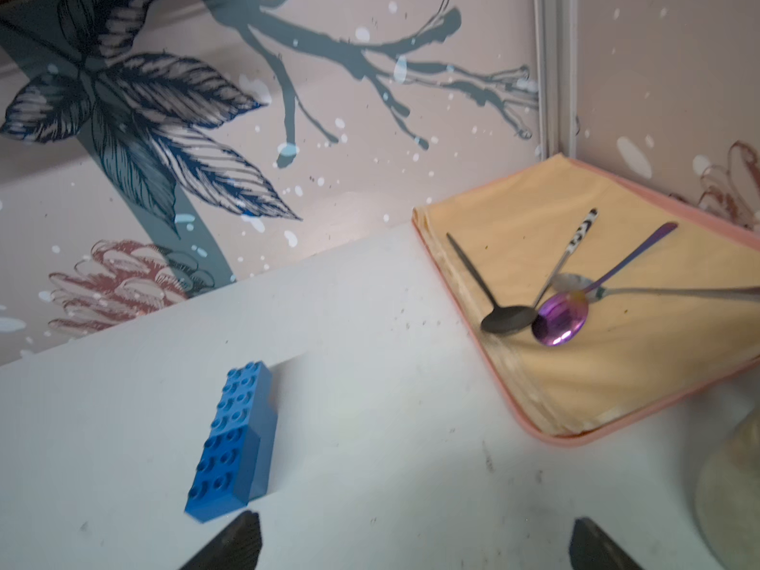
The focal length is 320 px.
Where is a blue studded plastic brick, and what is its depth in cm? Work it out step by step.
Position in the image: (234, 466)
Opposite edges: (210, 435), (271, 455)
Span in pixels = √((271 − 210)² + (455 − 435)²) = 64 px
Physical span ≈ 4.3 cm
Depth = focal length × physical span ÷ span in pixels = 320 × 4.3 ÷ 64 = 21.5 cm
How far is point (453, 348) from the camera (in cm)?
26.5
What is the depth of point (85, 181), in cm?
42.4
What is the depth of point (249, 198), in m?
0.491
